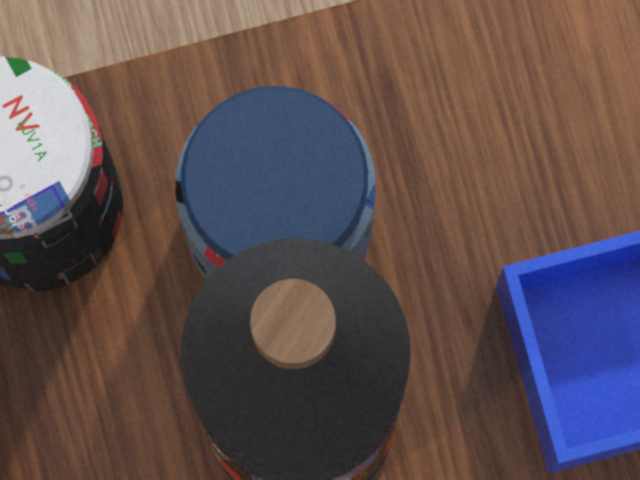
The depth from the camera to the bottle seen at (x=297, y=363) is 89.5 cm.
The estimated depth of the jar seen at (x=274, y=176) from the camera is 110.6 cm.
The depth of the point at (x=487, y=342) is 120.9 cm.
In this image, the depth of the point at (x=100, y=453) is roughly 120.0 cm.
